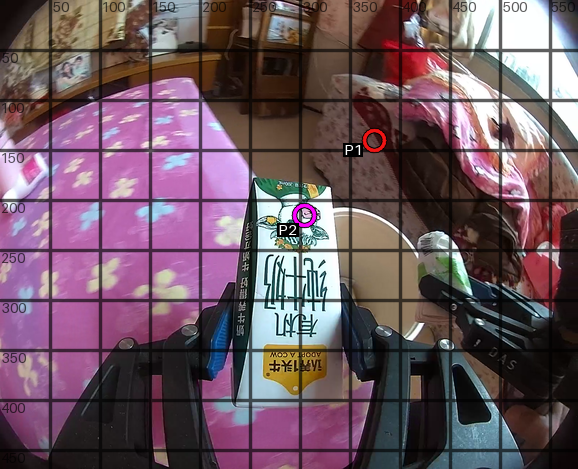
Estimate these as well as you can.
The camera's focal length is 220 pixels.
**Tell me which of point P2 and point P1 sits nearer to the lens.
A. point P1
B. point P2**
B

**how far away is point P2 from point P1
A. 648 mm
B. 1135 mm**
A

